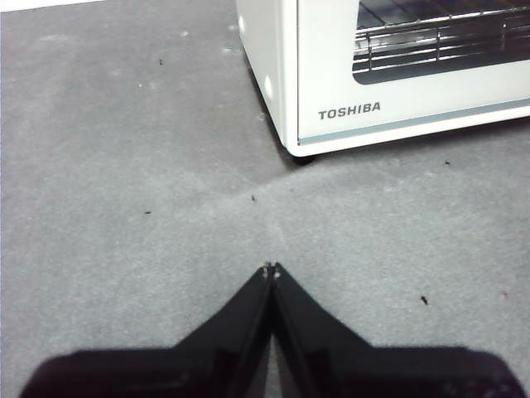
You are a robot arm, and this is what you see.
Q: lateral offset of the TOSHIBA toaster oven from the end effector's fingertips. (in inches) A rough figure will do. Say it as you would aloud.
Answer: Right two inches
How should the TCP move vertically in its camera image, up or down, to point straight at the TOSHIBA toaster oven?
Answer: Up
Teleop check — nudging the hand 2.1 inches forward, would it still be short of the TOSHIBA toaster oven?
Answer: Yes
